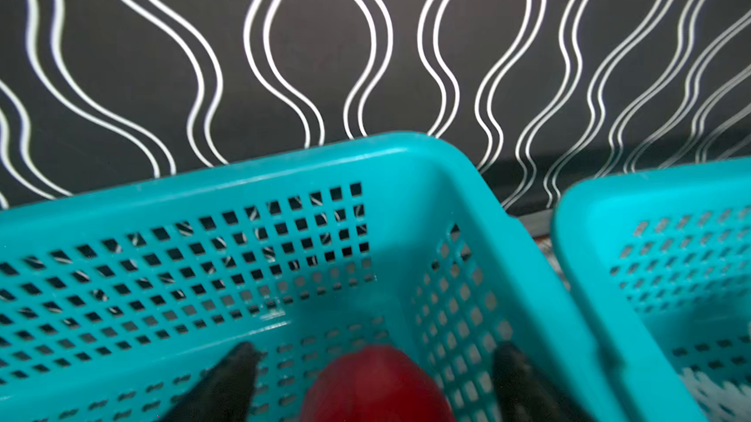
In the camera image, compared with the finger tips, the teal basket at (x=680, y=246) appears higher.
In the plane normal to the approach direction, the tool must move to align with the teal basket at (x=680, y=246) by 150 millimeters to the right and 0 millimeters up.
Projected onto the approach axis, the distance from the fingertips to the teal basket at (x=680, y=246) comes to 57 millimeters.
